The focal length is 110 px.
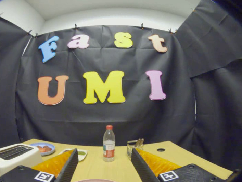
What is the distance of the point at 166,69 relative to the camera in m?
1.009

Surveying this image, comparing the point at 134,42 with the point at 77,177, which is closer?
the point at 77,177

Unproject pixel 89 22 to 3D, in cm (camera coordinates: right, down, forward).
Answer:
(-35.2, -101.0, 108.2)

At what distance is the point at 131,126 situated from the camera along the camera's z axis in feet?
2.905

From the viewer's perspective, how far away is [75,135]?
0.794 meters

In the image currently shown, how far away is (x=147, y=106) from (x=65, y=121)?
28.48 inches

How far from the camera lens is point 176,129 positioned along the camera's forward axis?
0.898m

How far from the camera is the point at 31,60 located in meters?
0.841

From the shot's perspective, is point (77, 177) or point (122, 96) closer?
point (77, 177)

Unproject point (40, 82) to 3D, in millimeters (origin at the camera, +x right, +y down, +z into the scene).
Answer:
(-752, -116, 840)

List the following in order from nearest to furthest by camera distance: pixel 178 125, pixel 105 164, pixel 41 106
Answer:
pixel 105 164 → pixel 41 106 → pixel 178 125

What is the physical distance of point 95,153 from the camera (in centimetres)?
55.7

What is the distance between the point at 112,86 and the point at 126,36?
663 mm

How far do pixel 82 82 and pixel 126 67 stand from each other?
42.7 cm

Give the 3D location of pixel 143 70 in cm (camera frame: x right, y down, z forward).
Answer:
(21.2, -22.9, 101.2)

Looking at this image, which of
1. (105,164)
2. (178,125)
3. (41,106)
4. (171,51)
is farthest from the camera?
(171,51)

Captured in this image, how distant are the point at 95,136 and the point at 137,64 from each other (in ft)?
2.747

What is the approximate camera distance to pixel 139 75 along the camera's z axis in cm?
99.8

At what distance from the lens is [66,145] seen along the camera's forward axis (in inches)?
25.36

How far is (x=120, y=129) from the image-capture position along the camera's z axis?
86.7 centimetres

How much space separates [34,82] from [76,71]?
455mm

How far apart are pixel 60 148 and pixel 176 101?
1.078m

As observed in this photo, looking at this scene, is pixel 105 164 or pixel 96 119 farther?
pixel 96 119
